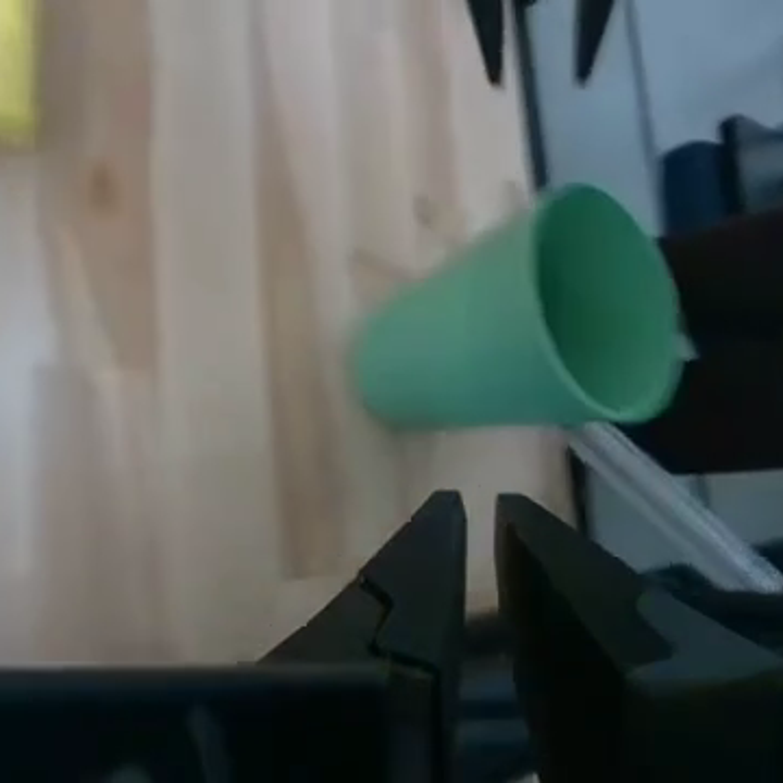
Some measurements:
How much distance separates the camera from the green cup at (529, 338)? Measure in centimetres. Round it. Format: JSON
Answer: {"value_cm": 22}
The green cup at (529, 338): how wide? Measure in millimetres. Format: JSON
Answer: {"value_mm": 72}
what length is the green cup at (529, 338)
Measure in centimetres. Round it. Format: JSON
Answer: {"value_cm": 12}
